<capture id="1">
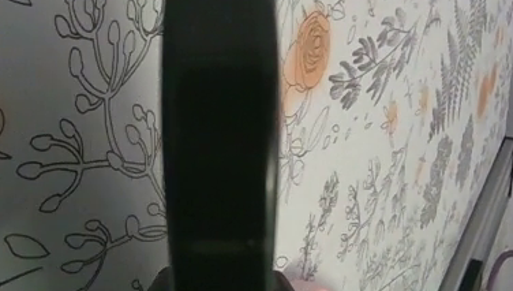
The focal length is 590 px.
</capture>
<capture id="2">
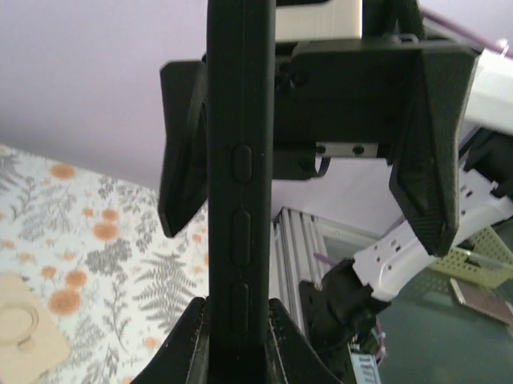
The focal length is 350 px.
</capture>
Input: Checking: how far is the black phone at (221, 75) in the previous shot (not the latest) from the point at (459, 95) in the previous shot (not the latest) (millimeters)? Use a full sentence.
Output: The actual distance between the black phone at (221, 75) in the previous shot (not the latest) and the point at (459, 95) in the previous shot (not the latest) is close to 402 mm.
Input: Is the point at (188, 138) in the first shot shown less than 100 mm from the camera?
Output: Yes.
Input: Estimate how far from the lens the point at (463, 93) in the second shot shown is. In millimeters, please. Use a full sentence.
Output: The point at (463, 93) in the second shot shown sits 126 mm from the camera.
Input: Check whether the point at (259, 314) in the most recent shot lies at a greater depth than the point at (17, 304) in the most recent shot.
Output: No.
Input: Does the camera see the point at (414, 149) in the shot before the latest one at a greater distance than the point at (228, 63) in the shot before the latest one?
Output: Yes.
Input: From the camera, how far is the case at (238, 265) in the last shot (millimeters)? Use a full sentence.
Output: Seen from the camera, the case at (238, 265) in the last shot lies at a depth of 69 mm.
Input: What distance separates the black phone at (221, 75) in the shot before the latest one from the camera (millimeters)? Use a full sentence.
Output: The black phone at (221, 75) in the shot before the latest one appears at a camera distance of 50 mm.
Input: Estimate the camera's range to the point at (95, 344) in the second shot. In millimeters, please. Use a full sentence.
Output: Relative to the camera, the point at (95, 344) in the second shot sits at a depth of 431 mm.
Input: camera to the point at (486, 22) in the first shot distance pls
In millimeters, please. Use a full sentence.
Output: The depth of the point at (486, 22) in the first shot is 467 mm.
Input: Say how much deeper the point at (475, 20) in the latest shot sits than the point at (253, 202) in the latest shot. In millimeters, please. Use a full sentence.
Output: The camera's distance to the point at (475, 20) in the latest shot is greater than its distance to the point at (253, 202) in the latest shot by 536 mm.
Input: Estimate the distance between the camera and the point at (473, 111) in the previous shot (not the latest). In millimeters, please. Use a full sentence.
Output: As far as I can tell, the point at (473, 111) in the previous shot (not the latest) is 484 mm from the camera.
